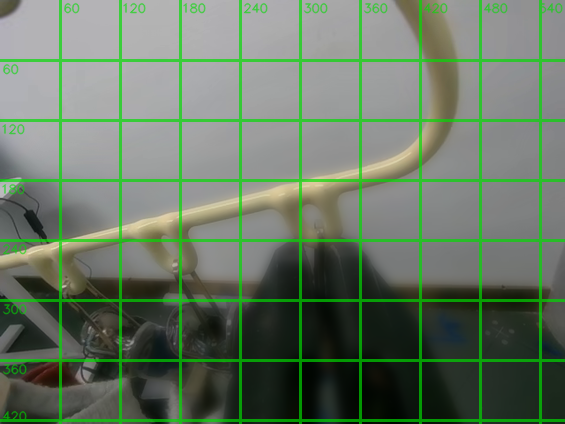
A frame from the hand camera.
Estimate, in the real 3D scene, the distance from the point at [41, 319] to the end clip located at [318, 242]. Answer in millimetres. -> About 1232mm
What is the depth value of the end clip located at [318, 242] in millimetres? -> About 90mm
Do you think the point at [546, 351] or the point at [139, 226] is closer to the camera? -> The point at [139, 226]
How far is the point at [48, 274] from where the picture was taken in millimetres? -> About 115mm
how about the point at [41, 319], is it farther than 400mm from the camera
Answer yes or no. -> Yes
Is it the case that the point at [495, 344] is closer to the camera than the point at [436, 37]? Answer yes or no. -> No
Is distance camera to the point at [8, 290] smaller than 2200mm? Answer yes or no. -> Yes
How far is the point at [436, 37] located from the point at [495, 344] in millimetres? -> About 1096mm
